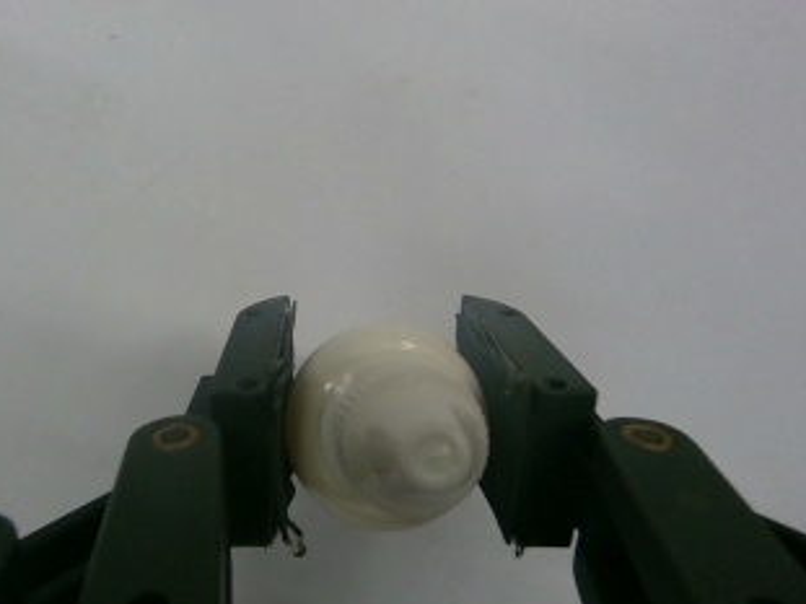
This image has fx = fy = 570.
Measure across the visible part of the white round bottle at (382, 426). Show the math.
Actual size ~ 2.7 cm
Edges: (288, 426), (485, 426)
Size in the image = 485 - 288 = 197 px
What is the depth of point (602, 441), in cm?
6.9
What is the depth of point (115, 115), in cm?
15.1
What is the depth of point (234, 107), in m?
0.151
